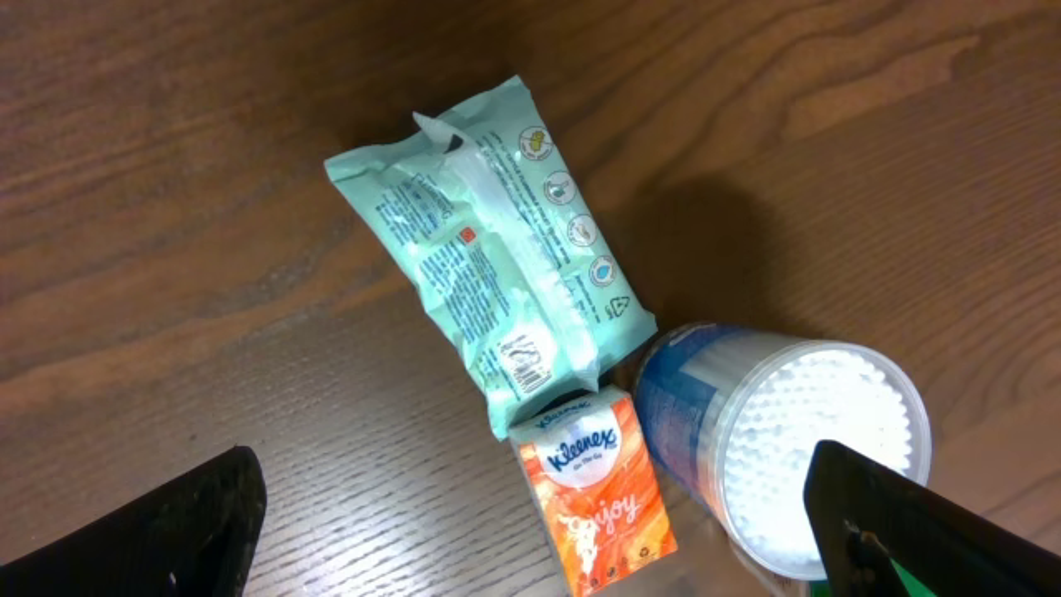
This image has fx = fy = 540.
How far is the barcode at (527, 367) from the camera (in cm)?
23.1
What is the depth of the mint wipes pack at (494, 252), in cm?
21.4
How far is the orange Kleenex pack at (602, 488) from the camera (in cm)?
22.6
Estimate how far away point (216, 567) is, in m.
0.083
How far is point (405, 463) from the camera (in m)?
0.231
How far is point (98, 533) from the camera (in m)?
0.064
